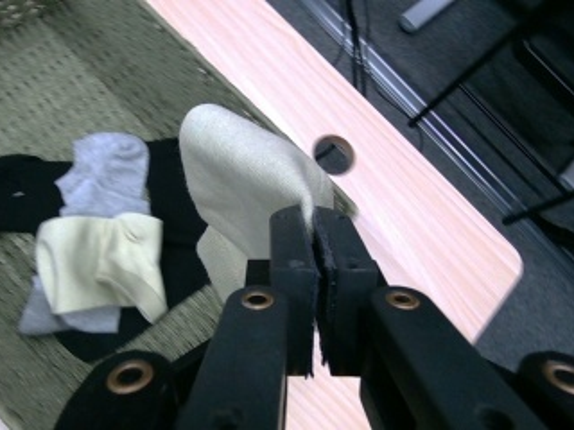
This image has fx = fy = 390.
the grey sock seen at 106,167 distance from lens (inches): 14
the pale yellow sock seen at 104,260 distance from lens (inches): 13
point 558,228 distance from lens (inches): 48
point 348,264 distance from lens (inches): 3
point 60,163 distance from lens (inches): 14
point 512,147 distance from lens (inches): 51
